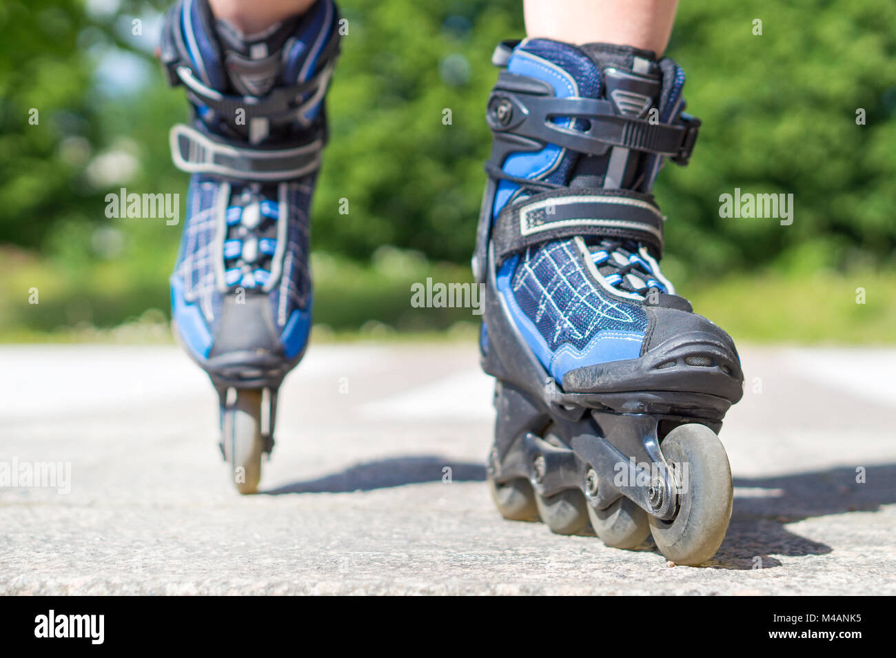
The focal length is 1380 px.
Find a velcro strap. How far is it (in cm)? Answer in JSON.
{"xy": [578, 219], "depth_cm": 88.2}
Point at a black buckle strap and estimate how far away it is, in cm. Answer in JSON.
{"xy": [603, 120], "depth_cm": 88.2}
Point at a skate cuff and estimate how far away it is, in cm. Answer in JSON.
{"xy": [258, 105], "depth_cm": 105.8}
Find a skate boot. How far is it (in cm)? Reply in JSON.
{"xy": [599, 307], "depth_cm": 84.0}
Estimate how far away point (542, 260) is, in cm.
89.6
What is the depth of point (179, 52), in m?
1.07
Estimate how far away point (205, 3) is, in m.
1.05
